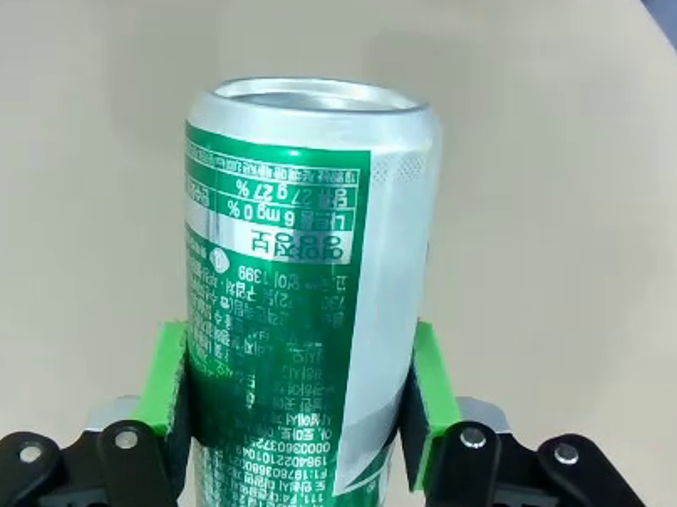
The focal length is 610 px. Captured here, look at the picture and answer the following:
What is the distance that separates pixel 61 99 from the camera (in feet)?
0.884

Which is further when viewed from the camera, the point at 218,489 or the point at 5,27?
the point at 5,27

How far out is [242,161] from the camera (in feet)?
0.330

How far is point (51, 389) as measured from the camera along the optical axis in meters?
0.295

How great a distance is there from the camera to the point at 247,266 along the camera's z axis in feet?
0.347

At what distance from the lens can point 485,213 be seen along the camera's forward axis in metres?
0.328

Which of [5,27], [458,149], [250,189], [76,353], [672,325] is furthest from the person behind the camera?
[672,325]

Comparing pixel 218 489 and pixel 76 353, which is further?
pixel 76 353

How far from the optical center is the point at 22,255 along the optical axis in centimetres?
27.9

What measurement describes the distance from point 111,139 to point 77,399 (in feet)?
0.459

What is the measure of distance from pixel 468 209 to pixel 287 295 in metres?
0.236

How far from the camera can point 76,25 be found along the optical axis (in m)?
0.264

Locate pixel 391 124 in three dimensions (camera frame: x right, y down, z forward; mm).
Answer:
(9, -22, 101)

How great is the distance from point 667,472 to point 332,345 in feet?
1.400

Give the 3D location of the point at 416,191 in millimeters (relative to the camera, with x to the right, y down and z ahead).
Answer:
(14, -11, 108)

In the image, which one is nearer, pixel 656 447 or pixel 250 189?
pixel 250 189

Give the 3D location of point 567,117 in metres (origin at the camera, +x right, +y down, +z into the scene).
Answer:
(0.134, -0.077, 0.329)

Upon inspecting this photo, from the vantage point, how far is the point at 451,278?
33.1 cm

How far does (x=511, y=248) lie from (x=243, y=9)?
0.196 m

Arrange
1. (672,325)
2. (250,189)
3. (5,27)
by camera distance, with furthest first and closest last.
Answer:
1. (672,325)
2. (5,27)
3. (250,189)

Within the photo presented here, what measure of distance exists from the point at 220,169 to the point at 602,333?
32.9 centimetres

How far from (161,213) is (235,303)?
0.646ft

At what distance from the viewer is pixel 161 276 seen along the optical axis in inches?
11.70
